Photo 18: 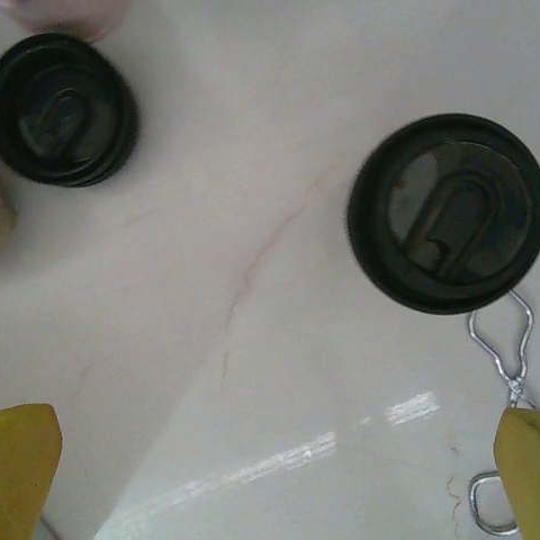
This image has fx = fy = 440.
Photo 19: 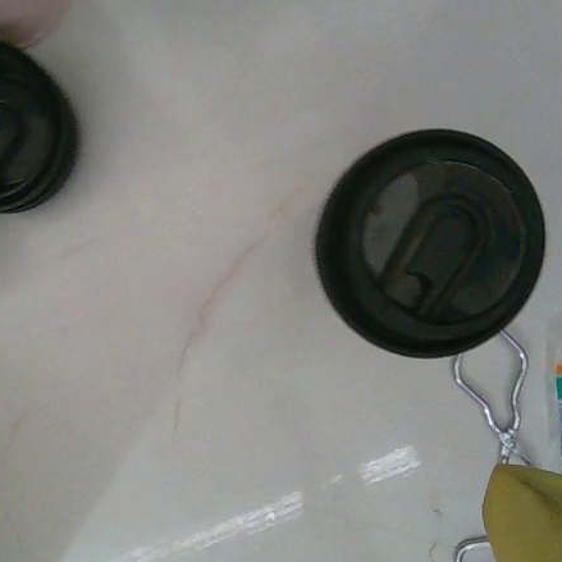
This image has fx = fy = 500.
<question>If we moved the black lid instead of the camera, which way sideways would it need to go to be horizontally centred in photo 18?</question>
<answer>left</answer>
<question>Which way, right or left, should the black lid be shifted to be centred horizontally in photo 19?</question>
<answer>left</answer>
